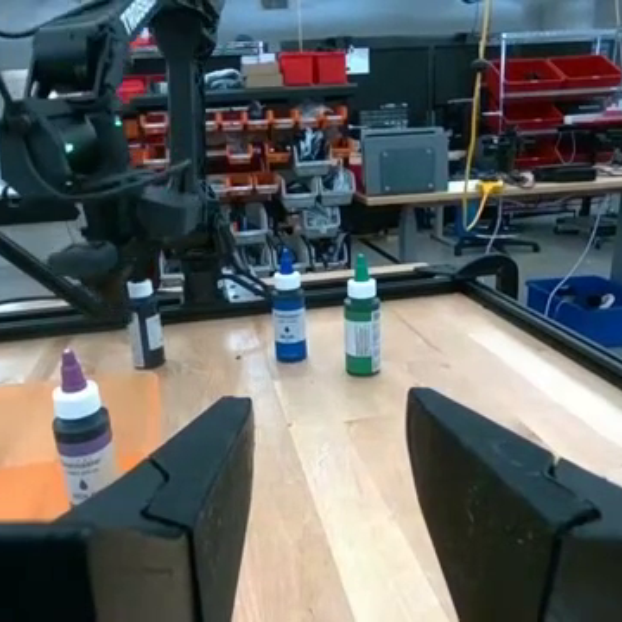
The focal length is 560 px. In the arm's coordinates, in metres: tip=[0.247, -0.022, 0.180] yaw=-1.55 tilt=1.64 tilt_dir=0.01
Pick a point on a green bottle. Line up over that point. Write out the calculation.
Green bottle: at (361, 303)
Where the gripper would land: below the picture
Error right in the picture ≈ 0.061 m
Error up in the picture ≈ 0.408 m
Picture right, in the arm's axes = (cos(yaw), sin(yaw)) = (cos(-1.55), sin(-1.55)) = (0.021, -1.000)
Picture up, in the arm's axes = (-sin(yaw), cos(yaw)) = (1.000, 0.021)
Move = error right × picture right + error up × picture up = 0.061 × (0.021, -1.000) + 0.408 × (1.000, 0.021) = (0.409, -0.052) m
New position = tip + move = (0.247, -0.022) + (0.409, -0.052) = (0.656, -0.074) m
Length of the move = √(0.409² + (-0.052)²) = 0.412 m
Lined up before moving (within 0.02 m)? 0.412 ≥ 0.02, so no
